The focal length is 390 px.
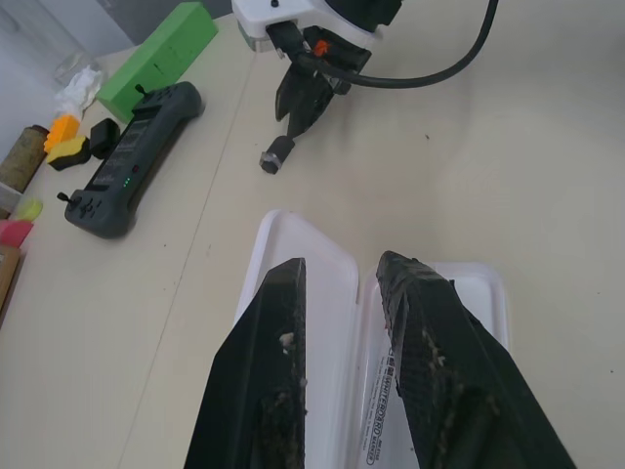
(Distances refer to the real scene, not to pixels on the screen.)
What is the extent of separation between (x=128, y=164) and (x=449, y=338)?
453 mm

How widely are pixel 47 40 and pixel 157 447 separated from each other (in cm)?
66.7

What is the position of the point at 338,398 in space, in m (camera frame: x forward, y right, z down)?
(0.241, 0.016, 0.099)

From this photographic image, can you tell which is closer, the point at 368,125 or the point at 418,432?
the point at 418,432

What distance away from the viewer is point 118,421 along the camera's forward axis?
315 millimetres

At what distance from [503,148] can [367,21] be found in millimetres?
135

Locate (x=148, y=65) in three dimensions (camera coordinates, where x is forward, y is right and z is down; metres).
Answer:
(0.544, -0.229, -0.241)

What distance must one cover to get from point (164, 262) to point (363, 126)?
23.2cm

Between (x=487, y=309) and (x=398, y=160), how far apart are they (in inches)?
5.56

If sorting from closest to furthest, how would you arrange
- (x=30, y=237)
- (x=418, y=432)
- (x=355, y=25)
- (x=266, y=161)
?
(x=418, y=432) < (x=355, y=25) < (x=266, y=161) < (x=30, y=237)

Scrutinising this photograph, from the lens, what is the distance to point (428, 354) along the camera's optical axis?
0.219 feet

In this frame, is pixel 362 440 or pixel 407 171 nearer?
pixel 362 440

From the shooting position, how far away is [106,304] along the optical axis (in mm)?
392

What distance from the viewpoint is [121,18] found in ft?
2.73

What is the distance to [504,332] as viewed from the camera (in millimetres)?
228

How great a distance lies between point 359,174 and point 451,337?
276 millimetres

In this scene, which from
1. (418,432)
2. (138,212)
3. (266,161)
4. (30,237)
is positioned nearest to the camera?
(418,432)

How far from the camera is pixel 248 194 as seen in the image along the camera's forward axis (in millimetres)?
381

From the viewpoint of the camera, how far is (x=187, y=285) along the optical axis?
0.36 metres

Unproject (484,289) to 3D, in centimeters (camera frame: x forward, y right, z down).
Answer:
(24.3, 10.7, 3.3)

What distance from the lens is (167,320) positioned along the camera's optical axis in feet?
1.14

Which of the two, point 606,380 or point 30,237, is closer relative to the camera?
point 606,380

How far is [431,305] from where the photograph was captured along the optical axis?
0.234 ft
